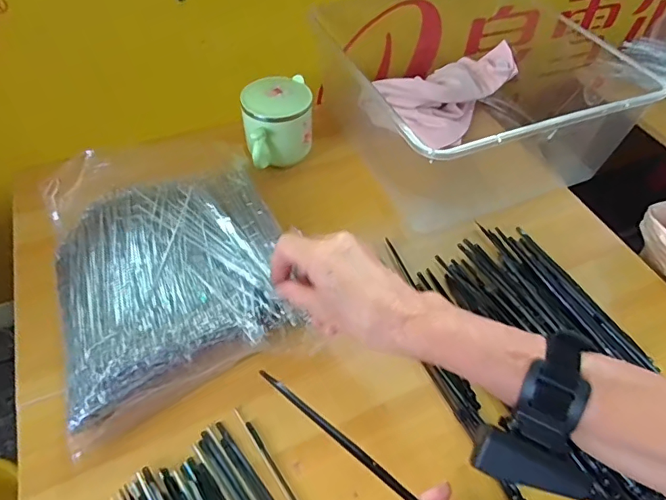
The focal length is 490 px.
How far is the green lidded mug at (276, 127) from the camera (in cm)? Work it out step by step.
Edge pixels: (276, 76), (276, 167)
Actual size ≈ 10.6 cm
Size in pixels = 167 - 76 = 91 px
Distance from the camera = focal length × actual size / size in pixels = 490 × 10.6 / 91 = 57.1 cm
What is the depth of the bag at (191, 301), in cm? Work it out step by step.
Edge pixels: (89, 150), (87, 452)
Actual size ≈ 28.2 cm
Size in pixels = √((89 - 87)² + (452 - 150)²) = 302 px
Distance from the camera = focal length × actual size / size in pixels = 490 × 28.2 / 302 = 45.8 cm
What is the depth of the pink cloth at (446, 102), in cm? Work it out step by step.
Edge pixels: (384, 101), (515, 59)
Actual size ≈ 18.7 cm
Size in pixels = √((515 - 384)² + (101 - 59)²) = 138 px
Distance from the camera = focal length × actual size / size in pixels = 490 × 18.7 / 138 = 66.4 cm
